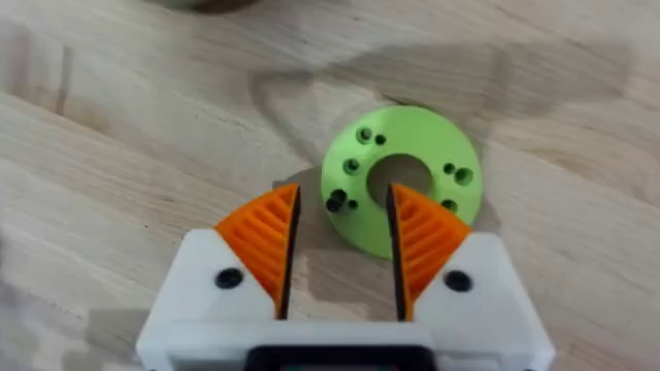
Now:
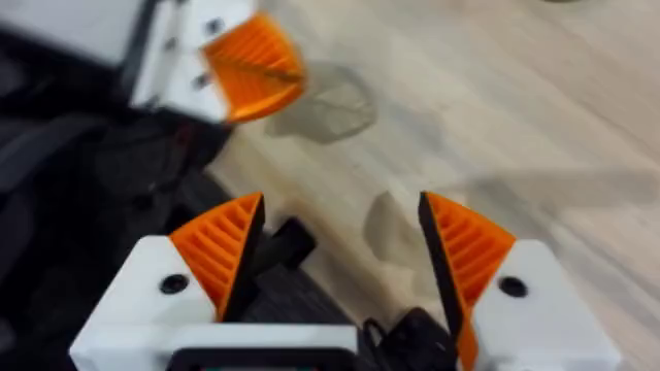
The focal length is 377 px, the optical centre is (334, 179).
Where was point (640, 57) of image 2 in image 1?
[546, 305]
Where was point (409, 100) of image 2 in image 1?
out of view
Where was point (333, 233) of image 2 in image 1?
out of view
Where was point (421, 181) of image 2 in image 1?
out of view
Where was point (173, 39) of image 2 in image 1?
out of view
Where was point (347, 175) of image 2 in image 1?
out of view
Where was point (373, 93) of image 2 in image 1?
out of view
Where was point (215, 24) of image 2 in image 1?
out of view
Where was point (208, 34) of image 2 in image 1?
out of view
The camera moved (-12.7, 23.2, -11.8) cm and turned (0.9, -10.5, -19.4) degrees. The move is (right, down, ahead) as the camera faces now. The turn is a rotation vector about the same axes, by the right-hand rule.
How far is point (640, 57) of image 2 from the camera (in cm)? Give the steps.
Same point in image 1: (546, 305)
Lens distortion: small
With the camera's turn undone = (546, 305) rotated by (-0.9, 10.5, 19.4) degrees = (583, 411)
Parallax in y = 411 - 57 = 354 px
Pixels from centre = 411 - 179 = 232 px
Depth = (focal length × move down - pixels from centre × move ahead) / parallax = (377 × 23.2 - 232 × (-11.8)) / 354 = (8746.4 - (-2737.6)) / 354 = 11484 / 354 = 32.4 cm
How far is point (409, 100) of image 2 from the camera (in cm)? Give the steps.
Same point in image 1: out of view, so can't triangulate
Depth by eye ≈ 39.3 cm
